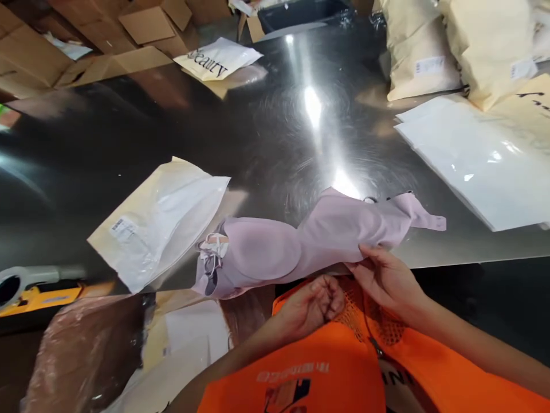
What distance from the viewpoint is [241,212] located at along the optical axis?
1.574 feet

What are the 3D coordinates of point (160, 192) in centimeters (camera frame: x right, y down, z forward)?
(-25.6, -4.1, 42.4)

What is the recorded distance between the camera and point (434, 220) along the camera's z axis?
31.6cm

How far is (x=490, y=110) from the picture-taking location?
0.355 meters

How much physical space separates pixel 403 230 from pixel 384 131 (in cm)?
57.3

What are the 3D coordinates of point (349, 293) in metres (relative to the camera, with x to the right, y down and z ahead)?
(0.139, 0.213, 0.330)

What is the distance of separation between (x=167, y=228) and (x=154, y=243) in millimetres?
67

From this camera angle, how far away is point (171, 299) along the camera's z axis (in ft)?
2.259

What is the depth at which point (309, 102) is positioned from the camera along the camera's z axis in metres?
3.619

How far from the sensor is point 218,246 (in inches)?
15.36

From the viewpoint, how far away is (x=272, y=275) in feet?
1.028

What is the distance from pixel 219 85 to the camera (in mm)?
682

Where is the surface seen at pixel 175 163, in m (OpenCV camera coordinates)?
(-0.253, -0.144, 0.474)

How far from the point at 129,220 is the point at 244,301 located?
425 millimetres

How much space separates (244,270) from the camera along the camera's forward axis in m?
0.340

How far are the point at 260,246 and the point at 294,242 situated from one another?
0.224ft
